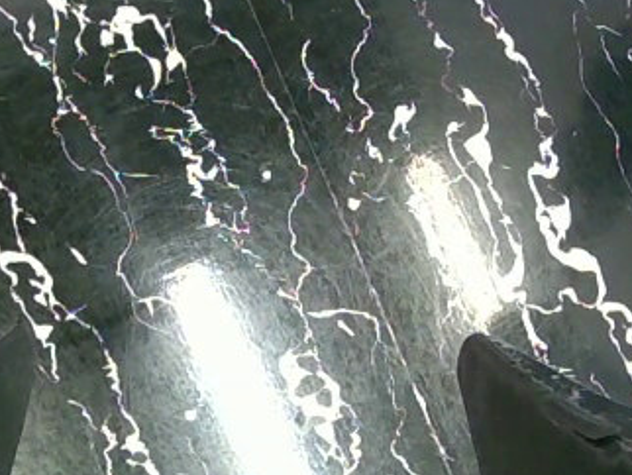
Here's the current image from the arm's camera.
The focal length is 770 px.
<question>Camera-to-point (334, 466) range? Measure in centimetres. Answer in JSON.</question>
<answer>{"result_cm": 39.5}</answer>
<question>Could you estimate how far point (605, 0) is from the camera? Measure in centimetres. Answer in JSON.</question>
<answer>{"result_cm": 46.1}</answer>
<question>How far is point (413, 336) from me, looking through this camera? Measure in centimetres. Answer in JSON.</question>
<answer>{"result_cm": 41.2}</answer>
